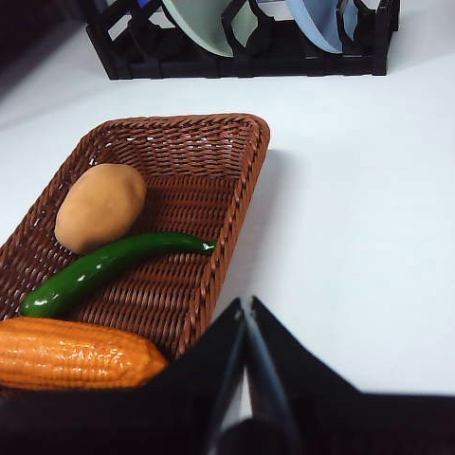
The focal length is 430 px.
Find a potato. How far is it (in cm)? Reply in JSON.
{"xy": [102, 204], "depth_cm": 34.5}
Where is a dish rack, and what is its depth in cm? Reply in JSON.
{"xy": [147, 51], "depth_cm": 63.1}
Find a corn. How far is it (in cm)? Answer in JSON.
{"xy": [25, 353], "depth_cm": 28.3}
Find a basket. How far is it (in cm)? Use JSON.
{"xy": [199, 161], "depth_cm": 43.3}
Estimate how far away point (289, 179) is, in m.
0.428
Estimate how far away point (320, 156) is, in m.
0.441
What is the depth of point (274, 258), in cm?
36.5
